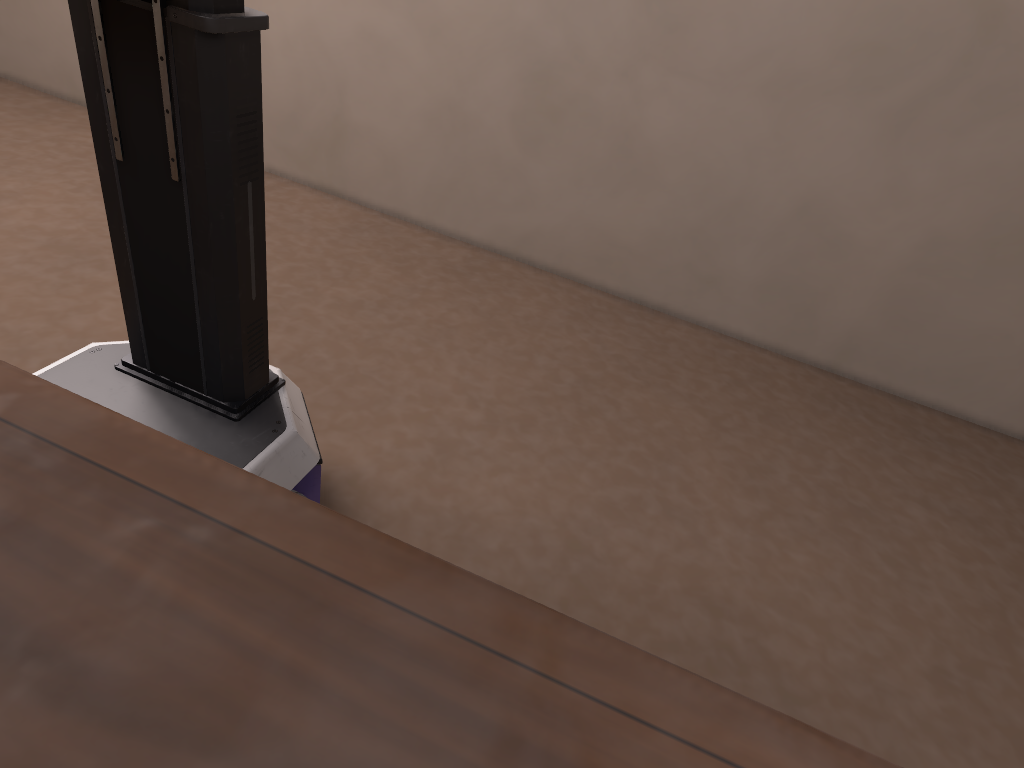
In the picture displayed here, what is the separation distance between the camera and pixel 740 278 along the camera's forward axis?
6.831 feet

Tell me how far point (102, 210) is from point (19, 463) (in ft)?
7.127

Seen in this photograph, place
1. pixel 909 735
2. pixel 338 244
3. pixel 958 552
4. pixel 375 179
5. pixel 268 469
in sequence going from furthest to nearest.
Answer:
1. pixel 375 179
2. pixel 338 244
3. pixel 958 552
4. pixel 909 735
5. pixel 268 469

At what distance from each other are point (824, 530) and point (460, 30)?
1.788 meters

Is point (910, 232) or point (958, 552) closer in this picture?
point (958, 552)

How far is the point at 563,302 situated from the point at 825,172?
0.868 metres

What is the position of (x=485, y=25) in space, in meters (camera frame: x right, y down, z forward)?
(-0.082, -1.112, 1.961)

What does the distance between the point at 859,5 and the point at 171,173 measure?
171.2 cm

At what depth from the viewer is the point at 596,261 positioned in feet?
7.298

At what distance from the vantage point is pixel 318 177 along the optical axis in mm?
2442

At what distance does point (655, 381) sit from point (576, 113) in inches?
34.90

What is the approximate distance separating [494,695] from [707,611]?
3.817 ft

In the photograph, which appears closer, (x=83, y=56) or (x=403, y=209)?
(x=83, y=56)

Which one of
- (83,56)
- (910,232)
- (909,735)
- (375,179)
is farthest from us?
(375,179)

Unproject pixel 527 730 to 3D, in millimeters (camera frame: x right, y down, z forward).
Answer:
(5, 104, 189)

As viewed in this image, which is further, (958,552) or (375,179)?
(375,179)

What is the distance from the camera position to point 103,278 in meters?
1.707

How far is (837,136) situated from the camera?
178.9 centimetres

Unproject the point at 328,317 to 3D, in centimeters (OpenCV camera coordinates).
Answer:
(-51.7, -18.7, 177.9)

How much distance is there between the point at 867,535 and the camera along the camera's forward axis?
1511 millimetres

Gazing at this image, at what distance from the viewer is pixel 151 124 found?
803mm

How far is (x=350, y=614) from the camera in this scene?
207 millimetres

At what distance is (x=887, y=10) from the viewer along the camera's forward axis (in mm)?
1614
